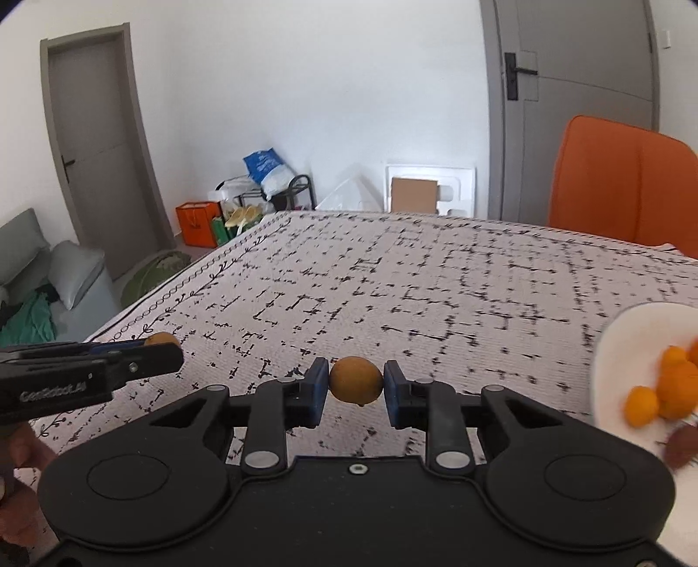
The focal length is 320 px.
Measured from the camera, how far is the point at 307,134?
5.609 ft

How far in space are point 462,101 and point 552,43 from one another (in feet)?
1.832

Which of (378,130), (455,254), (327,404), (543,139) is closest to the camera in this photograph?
(327,404)

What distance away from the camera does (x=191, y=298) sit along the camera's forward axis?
319 mm

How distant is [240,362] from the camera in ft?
0.750

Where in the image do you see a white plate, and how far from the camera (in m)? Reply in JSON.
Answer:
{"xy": [620, 345], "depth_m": 0.157}

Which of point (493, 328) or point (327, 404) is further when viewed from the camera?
point (493, 328)

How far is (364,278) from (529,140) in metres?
1.398

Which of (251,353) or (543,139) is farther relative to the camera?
(543,139)

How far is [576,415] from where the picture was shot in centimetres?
15.5

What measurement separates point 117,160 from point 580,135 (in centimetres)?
276.8

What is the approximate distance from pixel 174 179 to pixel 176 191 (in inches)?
3.92

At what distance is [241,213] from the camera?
6.374 feet

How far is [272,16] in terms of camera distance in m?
1.345

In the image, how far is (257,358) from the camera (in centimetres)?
23.0

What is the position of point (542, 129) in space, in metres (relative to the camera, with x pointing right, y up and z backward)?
(0.843, 0.728, -1.195)

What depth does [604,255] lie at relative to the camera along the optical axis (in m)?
0.301

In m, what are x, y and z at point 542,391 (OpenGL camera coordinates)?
(0.117, -0.065, -0.176)
